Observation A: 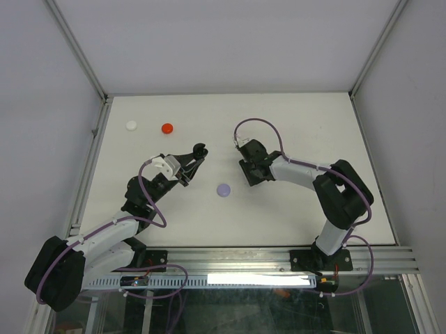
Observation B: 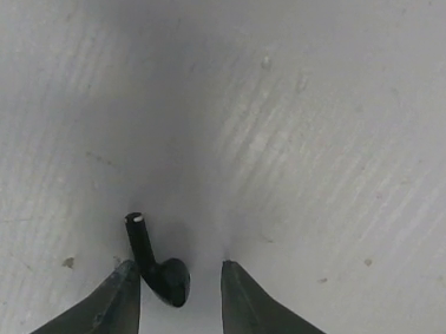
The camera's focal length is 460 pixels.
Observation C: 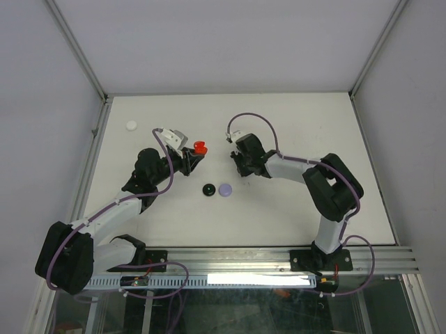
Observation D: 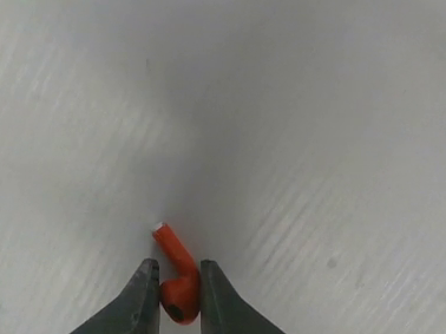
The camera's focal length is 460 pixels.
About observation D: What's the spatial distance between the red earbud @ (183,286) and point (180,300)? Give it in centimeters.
The actual distance between the red earbud @ (183,286) and point (180,300) is close to 0.5 centimetres.

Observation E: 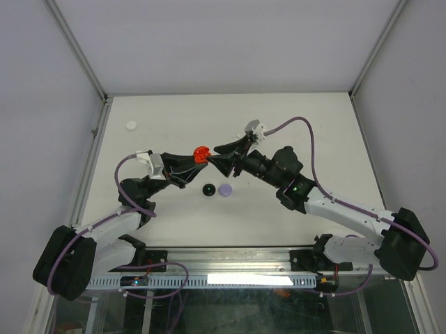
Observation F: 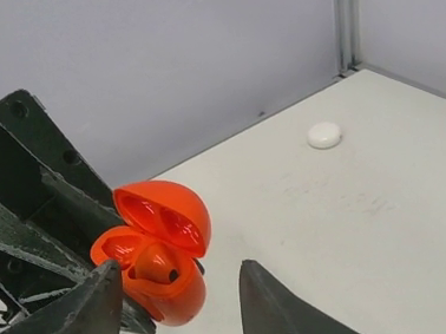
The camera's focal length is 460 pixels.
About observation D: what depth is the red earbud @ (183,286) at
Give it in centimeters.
The red earbud @ (183,286) sits 14.0 centimetres from the camera.

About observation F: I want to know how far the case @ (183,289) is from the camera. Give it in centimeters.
The camera is separated from the case @ (183,289) by 14.9 centimetres.

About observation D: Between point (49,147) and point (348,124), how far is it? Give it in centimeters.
The direct distance between point (348,124) and point (49,147) works out to 9.4 centimetres.

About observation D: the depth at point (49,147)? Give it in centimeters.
Point (49,147) sits 14.3 centimetres from the camera.

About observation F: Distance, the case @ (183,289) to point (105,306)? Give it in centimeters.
The distance of the case @ (183,289) from point (105,306) is about 4.1 centimetres.

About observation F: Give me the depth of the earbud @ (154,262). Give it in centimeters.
The camera sees the earbud @ (154,262) at a depth of 15.2 centimetres.

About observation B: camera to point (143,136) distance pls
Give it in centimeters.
From where the picture was taken, point (143,136) is about 13.6 centimetres away.

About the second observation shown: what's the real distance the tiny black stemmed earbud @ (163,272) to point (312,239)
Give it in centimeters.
The tiny black stemmed earbud @ (163,272) and point (312,239) sit about 5.1 centimetres from each other.

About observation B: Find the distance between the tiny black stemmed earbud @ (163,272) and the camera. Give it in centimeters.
From where the picture was taken, the tiny black stemmed earbud @ (163,272) is about 14.6 centimetres away.

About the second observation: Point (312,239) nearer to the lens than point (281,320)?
No

